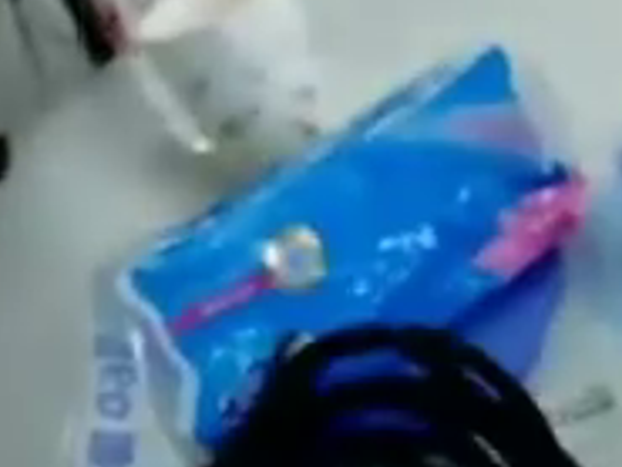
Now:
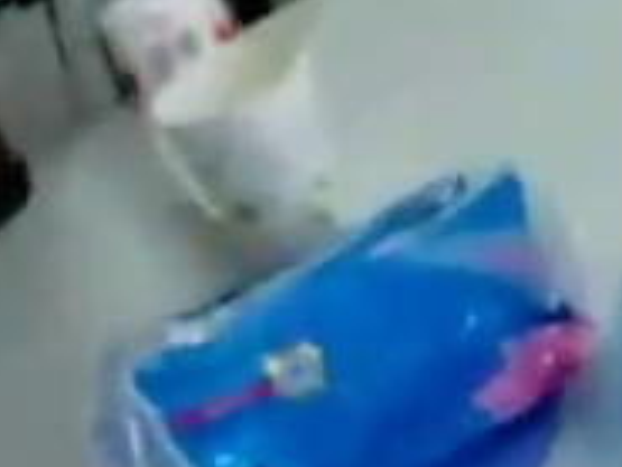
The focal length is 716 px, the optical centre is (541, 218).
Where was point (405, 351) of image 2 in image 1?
[402, 227]
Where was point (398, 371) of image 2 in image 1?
[397, 246]
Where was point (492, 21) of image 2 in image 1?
out of view
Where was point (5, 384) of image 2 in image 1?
out of view
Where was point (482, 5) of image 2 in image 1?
out of view
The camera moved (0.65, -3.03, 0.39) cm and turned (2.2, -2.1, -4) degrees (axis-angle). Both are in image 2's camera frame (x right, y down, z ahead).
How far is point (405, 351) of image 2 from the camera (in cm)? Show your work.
Same point in image 1: (402, 227)
Lens distortion: small
Without the rotation = (402, 227) rotated by (-2.2, 2.1, 4) degrees = (428, 246)
Shift in y = 246 - 351 = -105 px
Pixels from centre = 246 - 218 = 28 px
Depth = (focal length * move down - pixels from centre * move ahead) / shift = (716 * (-3.03) - 28 * 0.39) / (-105) = (-2169.48 - 10.92) / (-105) = -2180.4 / (-105) = 20.8 cm
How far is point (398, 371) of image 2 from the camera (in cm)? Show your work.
Same point in image 1: (397, 246)
Lens distortion: small
Without the rotation = (397, 246) rotated by (-2.2, 2.1, 4) degrees = (421, 264)
Shift in y = 264 - 371 = -107 px
Pixels from centre = 264 - 218 = 46 px
Depth = (focal length * move down - pixels from centre * move ahead) / shift = (716 * (-3.03) - 46 * 0.39) / (-107) = (-2169.48 - 17.94) / (-107) = -2187.42 / (-107) = 20.4 cm
